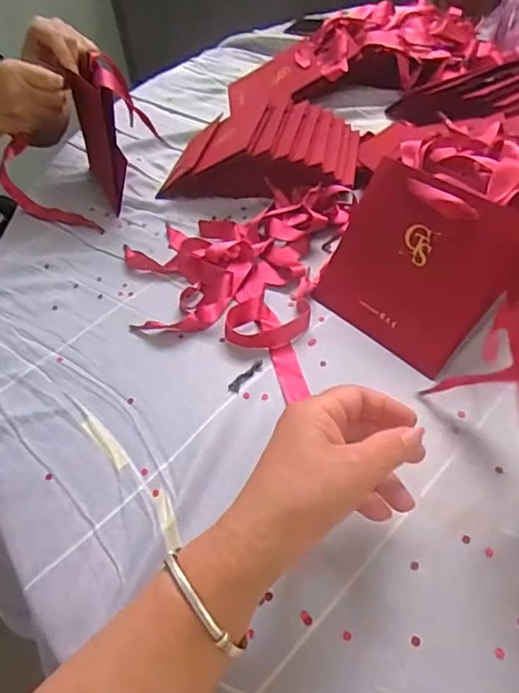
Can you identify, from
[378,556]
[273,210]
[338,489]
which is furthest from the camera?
[273,210]

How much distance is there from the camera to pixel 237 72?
36.35 inches

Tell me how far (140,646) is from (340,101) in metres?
0.754

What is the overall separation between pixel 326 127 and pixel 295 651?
1.860ft

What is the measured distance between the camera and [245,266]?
0.532 m

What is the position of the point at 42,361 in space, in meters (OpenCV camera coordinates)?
(-0.194, 0.014, 0.478)

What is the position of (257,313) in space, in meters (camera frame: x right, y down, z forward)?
(-0.002, -0.030, 0.494)

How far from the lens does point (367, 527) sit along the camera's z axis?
350 millimetres

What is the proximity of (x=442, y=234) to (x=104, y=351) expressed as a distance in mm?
306

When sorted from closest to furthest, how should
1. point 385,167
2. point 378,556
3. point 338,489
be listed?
point 338,489
point 378,556
point 385,167

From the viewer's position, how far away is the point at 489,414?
0.402 meters

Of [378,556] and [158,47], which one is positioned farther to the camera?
[158,47]

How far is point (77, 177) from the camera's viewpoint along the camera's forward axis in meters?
0.708

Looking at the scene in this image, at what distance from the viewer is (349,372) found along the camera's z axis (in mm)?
443

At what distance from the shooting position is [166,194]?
2.198ft

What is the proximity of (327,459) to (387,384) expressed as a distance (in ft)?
0.565

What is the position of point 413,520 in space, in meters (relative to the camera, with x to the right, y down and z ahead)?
(0.102, 0.115, 0.352)

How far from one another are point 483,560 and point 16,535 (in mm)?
310

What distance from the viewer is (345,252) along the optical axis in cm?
48.7

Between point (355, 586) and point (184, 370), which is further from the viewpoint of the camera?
point (184, 370)

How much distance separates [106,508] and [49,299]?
0.822ft

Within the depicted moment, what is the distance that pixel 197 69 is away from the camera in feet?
3.116

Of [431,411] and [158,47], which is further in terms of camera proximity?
[158,47]
